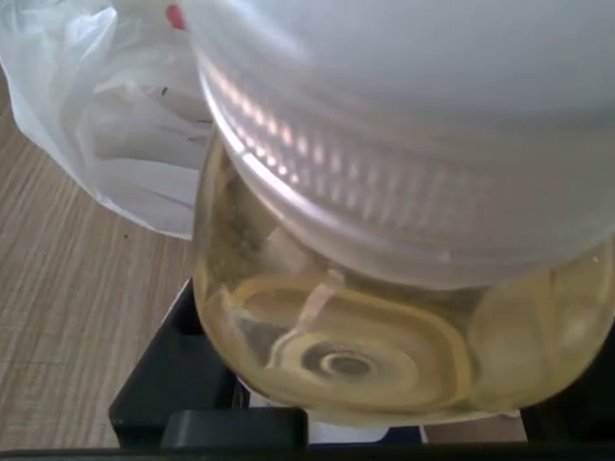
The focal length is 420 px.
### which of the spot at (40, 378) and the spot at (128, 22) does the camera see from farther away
The spot at (128, 22)

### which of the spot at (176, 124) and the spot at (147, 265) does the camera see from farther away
The spot at (176, 124)

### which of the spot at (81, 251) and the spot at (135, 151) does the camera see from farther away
The spot at (135, 151)

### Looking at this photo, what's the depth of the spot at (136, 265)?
253 mm

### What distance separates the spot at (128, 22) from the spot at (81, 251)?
141 mm

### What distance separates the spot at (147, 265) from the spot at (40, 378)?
81 mm

